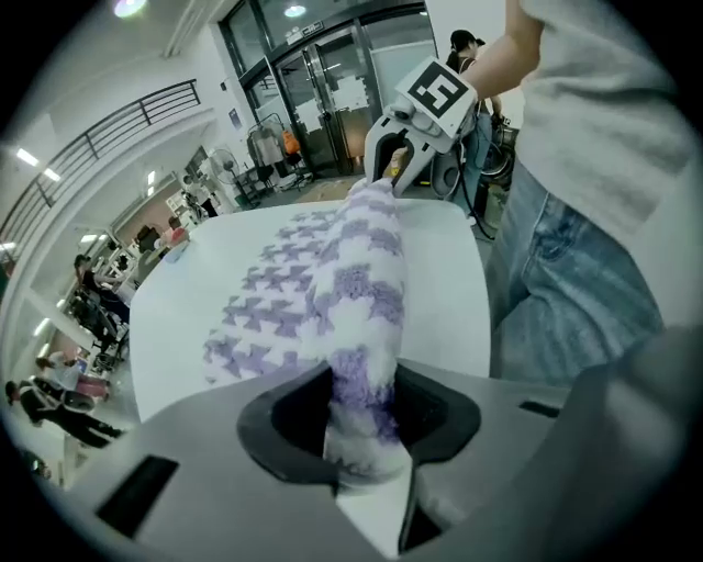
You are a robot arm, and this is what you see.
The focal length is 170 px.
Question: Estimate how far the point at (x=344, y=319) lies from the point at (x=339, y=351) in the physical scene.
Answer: 2.3 centimetres

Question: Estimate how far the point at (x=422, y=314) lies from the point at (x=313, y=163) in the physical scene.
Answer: 576.6 centimetres

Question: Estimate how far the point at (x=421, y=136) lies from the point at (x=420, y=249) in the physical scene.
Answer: 16.2 centimetres

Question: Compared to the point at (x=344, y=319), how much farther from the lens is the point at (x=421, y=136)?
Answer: 6.2 centimetres

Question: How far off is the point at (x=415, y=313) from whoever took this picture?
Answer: 15.8 centimetres

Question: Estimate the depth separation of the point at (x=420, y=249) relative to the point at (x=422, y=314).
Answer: 5.8 centimetres

